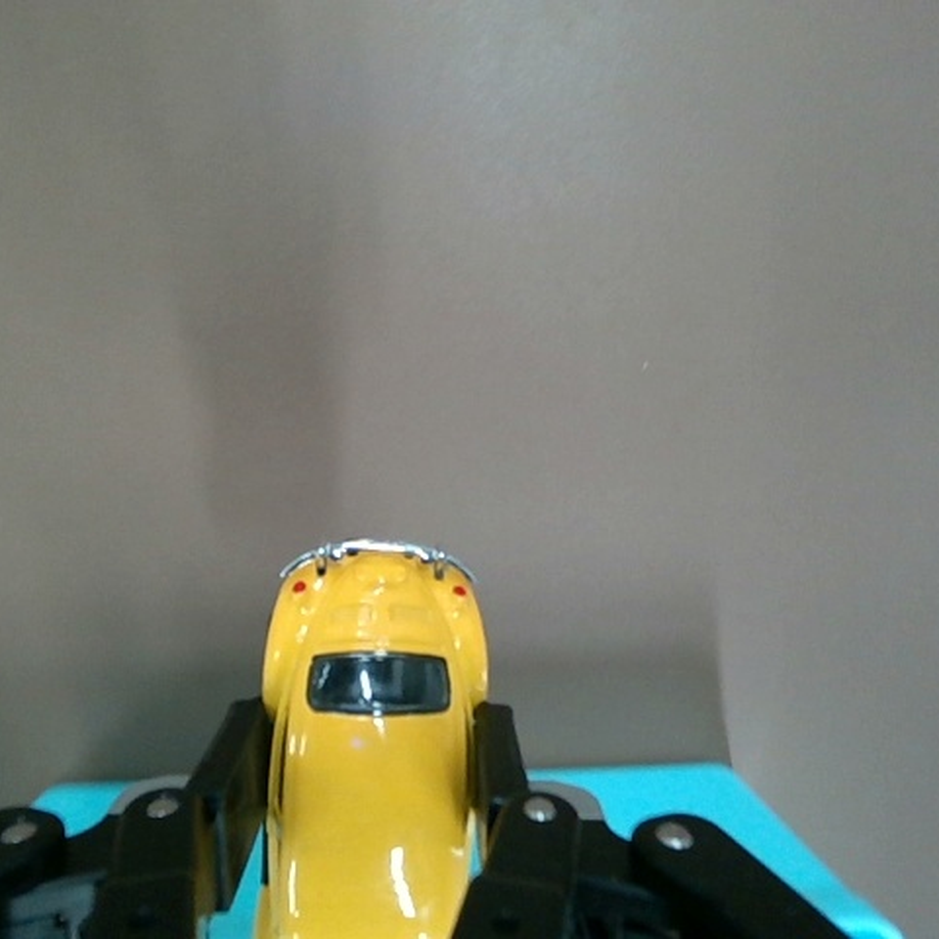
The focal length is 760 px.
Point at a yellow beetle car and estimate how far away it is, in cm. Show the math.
Position in the image: (374, 656)
Endpoints: (273, 738), (470, 743)
Size in pixels = √((470 − 273)² + (743 − 738)²) = 197 px
True size ≈ 3.6 cm
Distance = focal length × true size ÷ size in pixels = 760 × 3.6 ÷ 197 = 13.9 cm
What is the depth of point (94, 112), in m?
0.268
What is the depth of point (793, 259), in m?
0.285
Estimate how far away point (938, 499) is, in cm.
30.5
